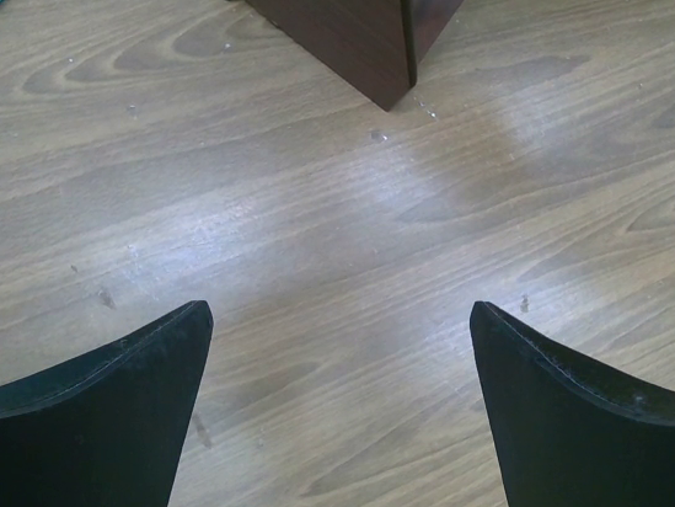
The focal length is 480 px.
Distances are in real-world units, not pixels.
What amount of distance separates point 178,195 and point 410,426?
8.10 inches

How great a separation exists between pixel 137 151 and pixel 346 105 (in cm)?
13.2

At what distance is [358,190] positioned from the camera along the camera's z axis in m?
0.31

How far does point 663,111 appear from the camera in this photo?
355mm

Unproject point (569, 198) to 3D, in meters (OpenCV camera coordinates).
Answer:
(0.167, -0.039, 0.338)

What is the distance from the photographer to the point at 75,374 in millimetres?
91

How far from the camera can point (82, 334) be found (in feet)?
0.92

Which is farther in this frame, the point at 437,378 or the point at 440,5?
the point at 437,378

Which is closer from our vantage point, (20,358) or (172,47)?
(20,358)

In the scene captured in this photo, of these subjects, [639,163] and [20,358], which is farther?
[639,163]

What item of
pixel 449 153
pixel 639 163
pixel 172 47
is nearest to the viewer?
pixel 172 47

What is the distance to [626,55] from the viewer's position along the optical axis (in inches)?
13.86

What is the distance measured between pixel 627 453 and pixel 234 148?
0.27 meters

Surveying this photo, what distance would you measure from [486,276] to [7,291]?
0.952 ft

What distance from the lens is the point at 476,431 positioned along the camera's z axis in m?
0.32

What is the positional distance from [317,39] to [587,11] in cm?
21.4

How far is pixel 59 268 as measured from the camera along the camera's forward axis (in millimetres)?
281

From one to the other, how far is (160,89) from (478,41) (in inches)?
8.47

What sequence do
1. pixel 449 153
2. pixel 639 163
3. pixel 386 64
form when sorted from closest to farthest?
pixel 386 64 → pixel 449 153 → pixel 639 163

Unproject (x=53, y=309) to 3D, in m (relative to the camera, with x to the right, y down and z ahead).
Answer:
(-0.161, 0.032, 0.279)

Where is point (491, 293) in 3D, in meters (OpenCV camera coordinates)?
(0.105, 0.027, 0.324)

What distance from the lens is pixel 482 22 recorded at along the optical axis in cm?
33.2

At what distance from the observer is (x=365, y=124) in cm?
31.5
